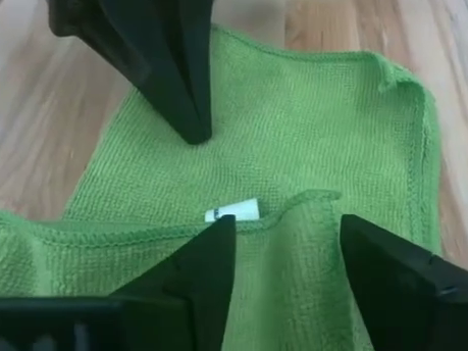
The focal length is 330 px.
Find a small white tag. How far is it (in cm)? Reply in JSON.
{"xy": [243, 209], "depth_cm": 14.0}
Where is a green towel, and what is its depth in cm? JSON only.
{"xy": [322, 147], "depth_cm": 15.9}
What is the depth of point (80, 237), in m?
0.12
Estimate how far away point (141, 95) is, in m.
0.17
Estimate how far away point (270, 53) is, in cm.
18.6
